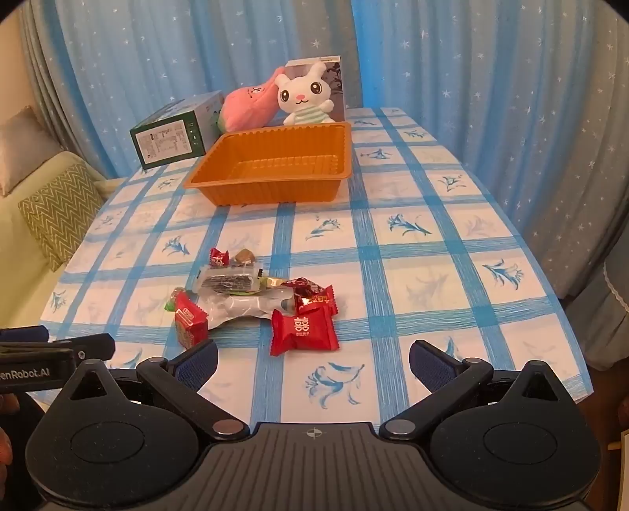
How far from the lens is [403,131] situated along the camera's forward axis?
0.648 m

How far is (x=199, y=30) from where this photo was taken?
72.1 cm

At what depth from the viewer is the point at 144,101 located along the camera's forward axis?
95.6 centimetres

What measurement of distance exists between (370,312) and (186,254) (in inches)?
11.41

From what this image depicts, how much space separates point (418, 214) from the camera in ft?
1.396

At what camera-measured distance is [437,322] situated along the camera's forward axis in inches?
11.66

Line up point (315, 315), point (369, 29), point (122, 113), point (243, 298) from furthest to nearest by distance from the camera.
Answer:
1. point (122, 113)
2. point (369, 29)
3. point (243, 298)
4. point (315, 315)

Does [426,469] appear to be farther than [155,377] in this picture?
No

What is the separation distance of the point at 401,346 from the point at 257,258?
8.86 inches

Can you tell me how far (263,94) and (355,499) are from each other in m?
0.807

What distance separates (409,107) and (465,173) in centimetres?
46.0

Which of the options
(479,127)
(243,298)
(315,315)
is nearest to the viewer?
(315,315)

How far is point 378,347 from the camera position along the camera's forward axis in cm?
28.8

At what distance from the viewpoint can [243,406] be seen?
0.258 m

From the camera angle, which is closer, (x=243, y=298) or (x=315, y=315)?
(x=315, y=315)

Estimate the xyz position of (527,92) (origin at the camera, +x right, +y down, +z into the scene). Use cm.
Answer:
(69.2, -58.4, 62.6)

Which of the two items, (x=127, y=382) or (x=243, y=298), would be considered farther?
(x=243, y=298)

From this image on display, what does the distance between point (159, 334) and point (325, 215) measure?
29.4cm

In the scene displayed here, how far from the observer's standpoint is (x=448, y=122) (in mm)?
792

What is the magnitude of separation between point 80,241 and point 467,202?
1454mm

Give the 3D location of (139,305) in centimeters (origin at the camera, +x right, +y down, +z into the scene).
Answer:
(-24.6, 4.7, 36.2)

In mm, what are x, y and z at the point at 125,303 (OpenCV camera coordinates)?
(-278, 46, 367)

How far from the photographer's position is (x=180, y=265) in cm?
41.0
